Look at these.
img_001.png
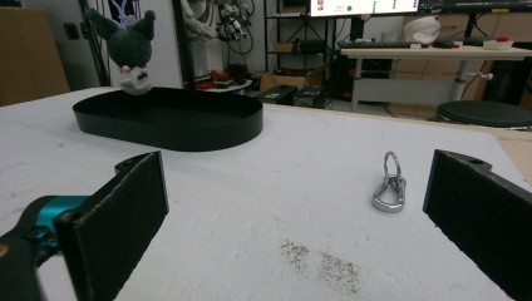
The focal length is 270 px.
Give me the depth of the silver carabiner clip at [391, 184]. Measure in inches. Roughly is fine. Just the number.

9

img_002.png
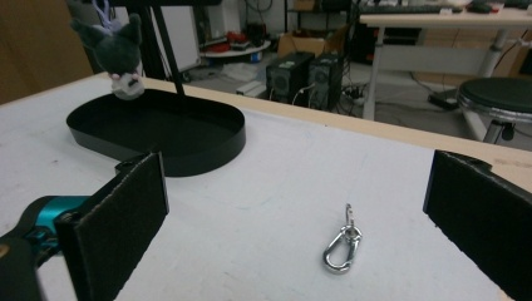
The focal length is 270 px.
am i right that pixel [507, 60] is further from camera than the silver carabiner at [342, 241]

Yep.

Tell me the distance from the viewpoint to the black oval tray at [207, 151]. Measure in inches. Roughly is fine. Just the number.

13

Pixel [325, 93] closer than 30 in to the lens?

Nope.

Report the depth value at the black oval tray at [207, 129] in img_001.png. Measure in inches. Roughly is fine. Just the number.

12

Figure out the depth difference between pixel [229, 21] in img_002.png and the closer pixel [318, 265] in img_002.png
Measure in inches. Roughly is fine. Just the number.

108

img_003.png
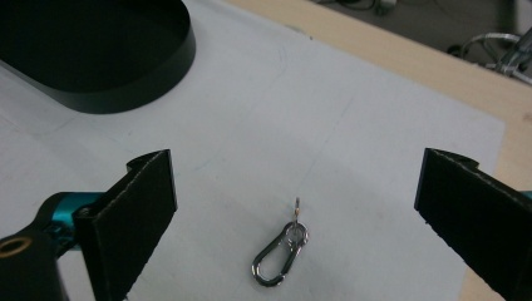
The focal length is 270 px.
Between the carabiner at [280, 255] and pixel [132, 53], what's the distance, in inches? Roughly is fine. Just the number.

10

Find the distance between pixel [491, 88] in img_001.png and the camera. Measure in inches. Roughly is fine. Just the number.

80

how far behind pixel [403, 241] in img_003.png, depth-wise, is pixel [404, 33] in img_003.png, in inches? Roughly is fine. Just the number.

42

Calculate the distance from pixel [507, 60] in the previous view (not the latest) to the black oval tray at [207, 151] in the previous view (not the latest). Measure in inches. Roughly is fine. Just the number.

81

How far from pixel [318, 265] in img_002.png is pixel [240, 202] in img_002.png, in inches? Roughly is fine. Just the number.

4

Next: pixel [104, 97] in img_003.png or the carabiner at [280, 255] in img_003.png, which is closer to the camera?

carabiner at [280, 255] in img_003.png

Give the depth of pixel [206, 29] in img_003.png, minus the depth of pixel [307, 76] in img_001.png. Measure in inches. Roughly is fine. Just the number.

-87

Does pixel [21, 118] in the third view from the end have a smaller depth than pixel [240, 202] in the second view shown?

Nope.

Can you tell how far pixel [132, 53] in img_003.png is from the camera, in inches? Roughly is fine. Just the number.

11

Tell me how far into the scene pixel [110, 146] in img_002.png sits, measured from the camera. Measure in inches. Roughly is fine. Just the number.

14

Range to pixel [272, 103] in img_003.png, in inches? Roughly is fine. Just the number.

10

